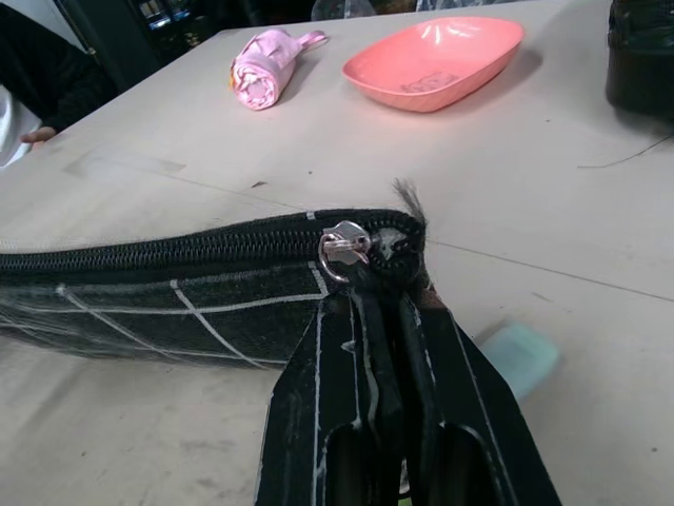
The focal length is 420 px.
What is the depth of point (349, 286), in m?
0.087
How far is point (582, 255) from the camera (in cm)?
20.9
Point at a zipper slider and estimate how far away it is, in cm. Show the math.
Location: (344, 242)
Edges: (322, 267), (364, 229)
Apparent size = √((364 - 322)² + (267 - 229)²) = 57 px
Physical size ≈ 1.2 cm
Depth = focal length · physical size / apparent size = 420 · 1.2 / 57 = 8.8 cm
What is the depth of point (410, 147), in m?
0.319
